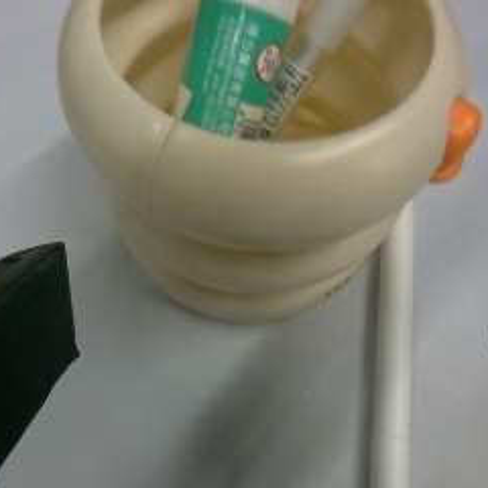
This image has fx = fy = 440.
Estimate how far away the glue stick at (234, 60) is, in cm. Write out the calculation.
True size ≈ 2.3 cm
Opposite edges: (190, 50), (277, 71)
Size in the image = √((277 − 190)² + (71 − 50)²) = 89 px
Distance = focal length × true size ÷ size in the image = 440 × 2.3 ÷ 89 = 11.4 cm
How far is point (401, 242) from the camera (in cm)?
18.0
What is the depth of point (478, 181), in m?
0.205
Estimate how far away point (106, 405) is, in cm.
15.8
